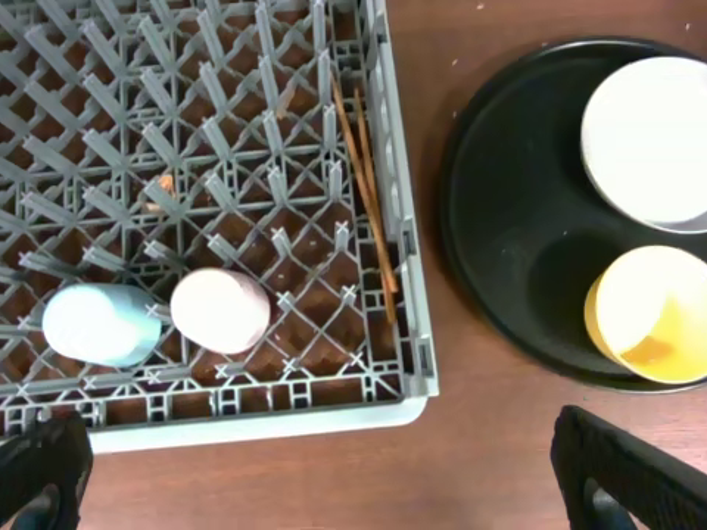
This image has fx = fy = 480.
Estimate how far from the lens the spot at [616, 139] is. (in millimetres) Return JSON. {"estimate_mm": 511}
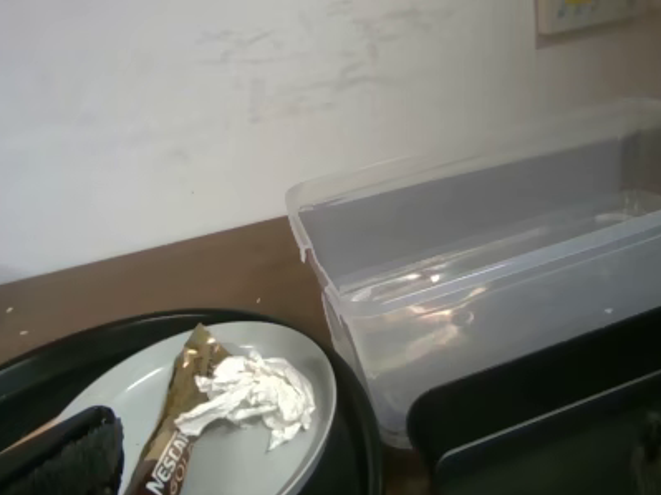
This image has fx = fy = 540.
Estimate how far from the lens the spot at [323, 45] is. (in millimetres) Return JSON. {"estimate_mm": 567}
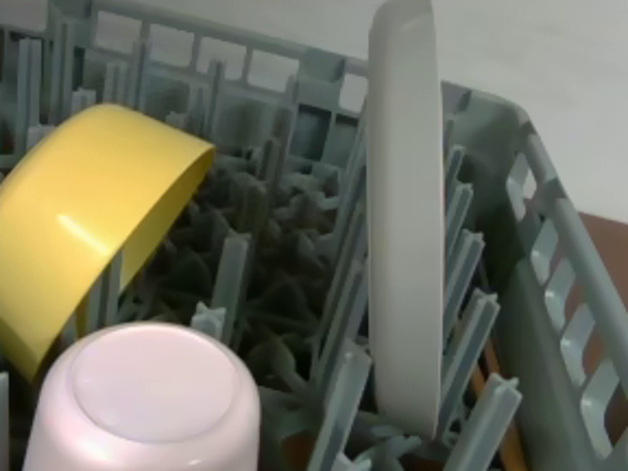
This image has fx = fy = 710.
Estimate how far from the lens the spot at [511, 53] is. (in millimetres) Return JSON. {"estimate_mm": 577}
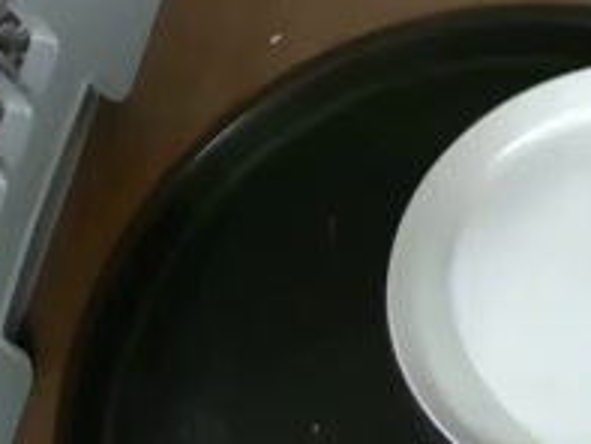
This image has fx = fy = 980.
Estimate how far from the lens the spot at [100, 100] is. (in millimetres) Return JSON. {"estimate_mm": 561}
